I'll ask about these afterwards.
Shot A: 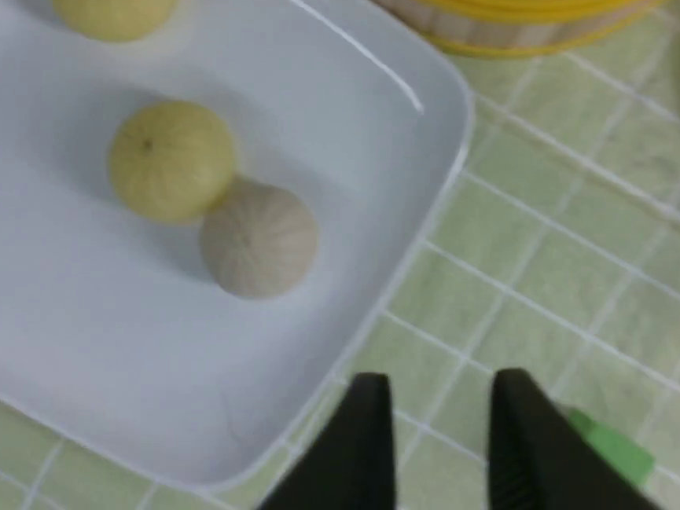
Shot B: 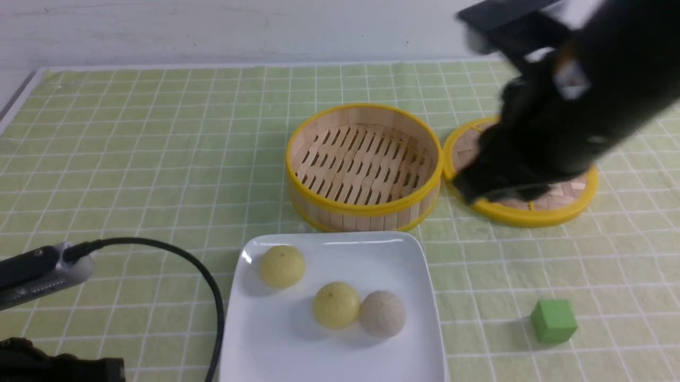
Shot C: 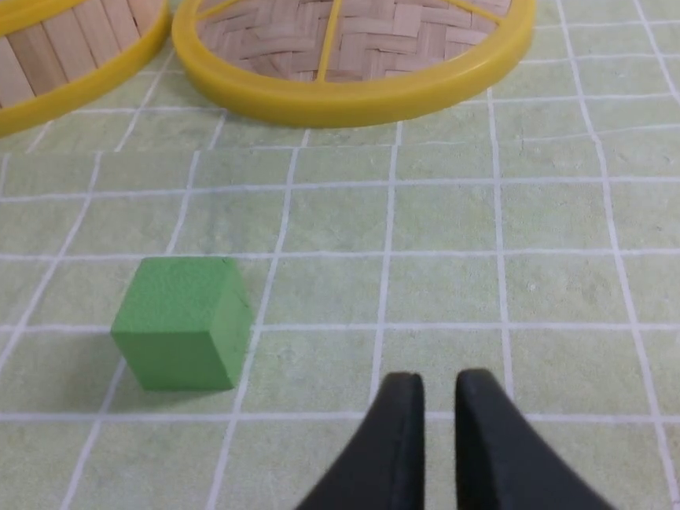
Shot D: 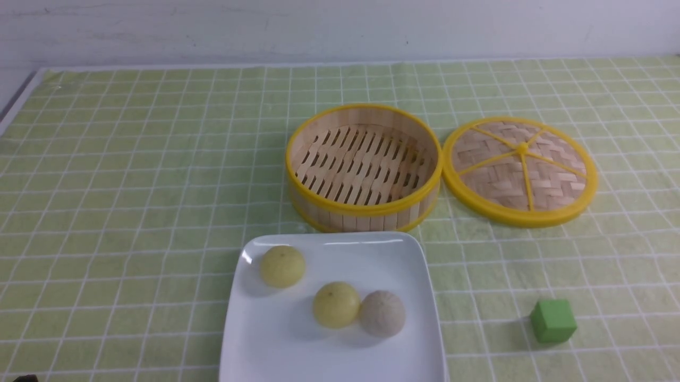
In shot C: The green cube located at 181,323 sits 9.2 inches from the camera.
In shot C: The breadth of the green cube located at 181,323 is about 2.0 inches.
